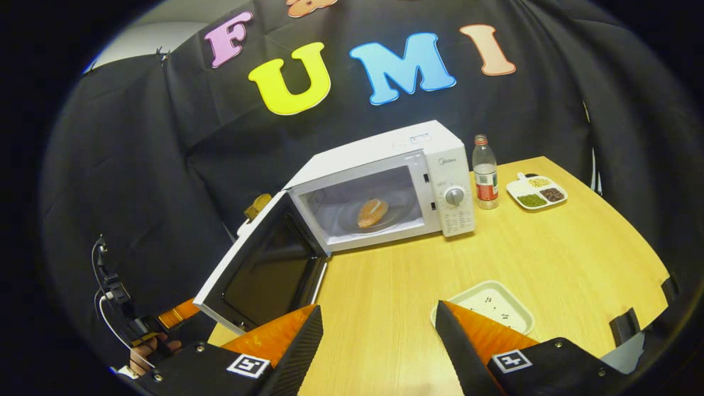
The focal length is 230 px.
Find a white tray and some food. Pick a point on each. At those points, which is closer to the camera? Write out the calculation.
White tray: pixel (485, 303), depth: about 34.9 cm
Food: pixel (371, 212), depth: about 63.3 cm
Depths: 34.9 < 63.3
Closer: white tray
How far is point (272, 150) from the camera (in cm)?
81.2
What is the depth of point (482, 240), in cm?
49.1
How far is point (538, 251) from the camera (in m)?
0.39
